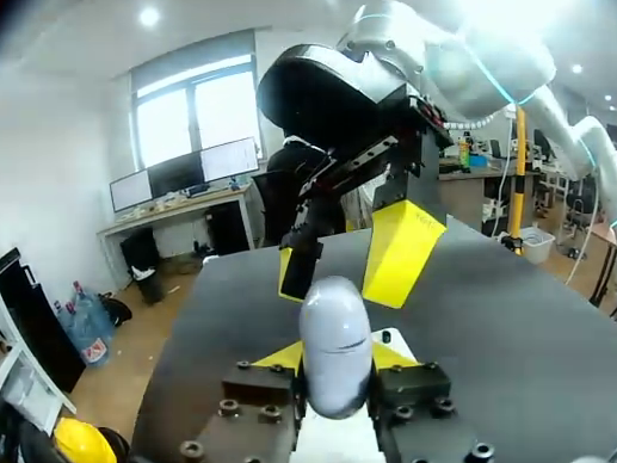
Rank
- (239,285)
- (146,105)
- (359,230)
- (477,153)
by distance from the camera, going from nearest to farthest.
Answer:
1. (239,285)
2. (359,230)
3. (477,153)
4. (146,105)

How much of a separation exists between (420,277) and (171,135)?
310.8 cm

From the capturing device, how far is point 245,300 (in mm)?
423

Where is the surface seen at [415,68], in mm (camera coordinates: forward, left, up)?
(172, -88, 146)

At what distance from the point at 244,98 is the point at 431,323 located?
9.596 ft

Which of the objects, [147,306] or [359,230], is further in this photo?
[147,306]

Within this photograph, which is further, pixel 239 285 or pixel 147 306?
pixel 147 306

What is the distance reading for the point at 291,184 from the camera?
166.3cm

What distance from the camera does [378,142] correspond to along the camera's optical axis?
5.43 inches

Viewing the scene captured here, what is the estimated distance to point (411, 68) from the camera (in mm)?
172

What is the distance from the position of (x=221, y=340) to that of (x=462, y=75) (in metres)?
0.454

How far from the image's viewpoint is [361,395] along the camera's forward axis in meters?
0.078

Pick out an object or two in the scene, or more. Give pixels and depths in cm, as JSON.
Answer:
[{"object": "earbud case", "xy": [338, 344], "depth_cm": 7.5}]

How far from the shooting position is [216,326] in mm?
360

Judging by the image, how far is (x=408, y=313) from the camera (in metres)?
0.313

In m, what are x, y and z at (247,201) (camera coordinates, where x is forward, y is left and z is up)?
(2.154, 0.535, 0.269)

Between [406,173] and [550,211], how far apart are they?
398.0 centimetres

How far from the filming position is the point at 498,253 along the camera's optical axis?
0.404 metres
